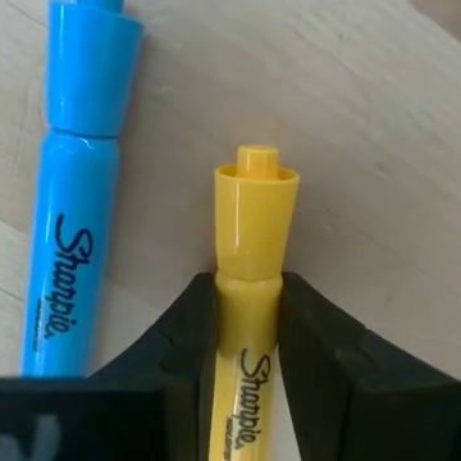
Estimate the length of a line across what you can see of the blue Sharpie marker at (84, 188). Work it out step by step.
Physical span ~ 1.6 cm
Endpoints: (37, 185), (115, 191)
Apparent span = sqrt((115 - 37)**2 + (191 - 185)**2) = 78 px
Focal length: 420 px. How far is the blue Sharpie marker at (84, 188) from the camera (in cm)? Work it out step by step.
Distance = focal length * physical span / apparent span = 420 * 1.6 / 78 = 8.6 cm
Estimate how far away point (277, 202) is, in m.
0.090
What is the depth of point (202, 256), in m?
0.106
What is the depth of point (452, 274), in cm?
10.6
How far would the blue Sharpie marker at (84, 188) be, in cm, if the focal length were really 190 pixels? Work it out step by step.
Distance = focal length * physical span / apparent span = 190 * 1.6 / 78 = 3.9 cm
